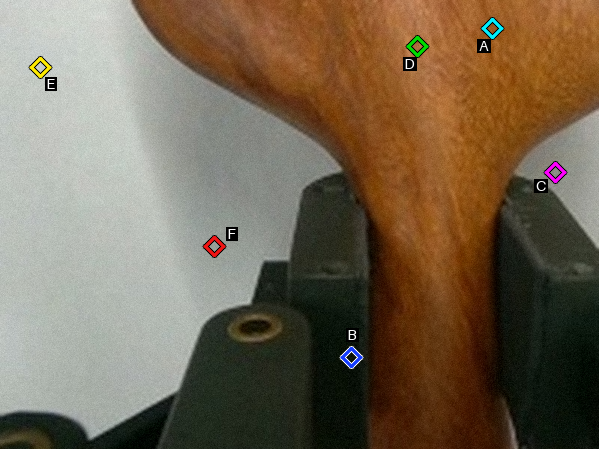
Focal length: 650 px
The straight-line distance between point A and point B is 0.05 metres.
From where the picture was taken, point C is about 0.13 metres away.
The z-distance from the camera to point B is 0.08 metres.
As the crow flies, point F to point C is 0.07 metres.
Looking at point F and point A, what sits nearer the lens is point A.
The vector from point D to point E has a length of 0.09 metres.
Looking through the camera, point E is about 0.15 metres away.
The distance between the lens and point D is 0.09 metres.
